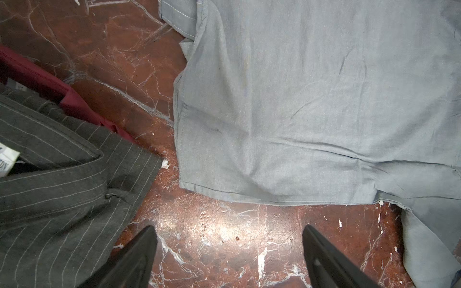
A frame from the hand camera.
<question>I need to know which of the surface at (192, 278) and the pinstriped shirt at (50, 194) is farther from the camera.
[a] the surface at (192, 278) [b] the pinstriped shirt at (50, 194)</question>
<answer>[a]</answer>
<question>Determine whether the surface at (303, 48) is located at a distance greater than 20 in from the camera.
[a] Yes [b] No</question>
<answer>[b]</answer>
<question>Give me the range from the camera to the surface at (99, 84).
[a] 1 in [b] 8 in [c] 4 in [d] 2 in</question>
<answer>[b]</answer>
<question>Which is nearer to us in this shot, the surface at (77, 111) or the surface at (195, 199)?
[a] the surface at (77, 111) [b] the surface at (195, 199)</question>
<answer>[a]</answer>
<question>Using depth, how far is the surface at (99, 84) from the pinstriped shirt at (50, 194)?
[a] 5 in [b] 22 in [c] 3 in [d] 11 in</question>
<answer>[a]</answer>
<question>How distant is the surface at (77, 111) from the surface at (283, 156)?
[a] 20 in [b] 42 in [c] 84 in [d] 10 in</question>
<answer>[d]</answer>
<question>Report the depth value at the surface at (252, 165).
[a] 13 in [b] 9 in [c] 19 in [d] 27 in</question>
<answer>[b]</answer>
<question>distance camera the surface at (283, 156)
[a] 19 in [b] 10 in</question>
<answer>[b]</answer>
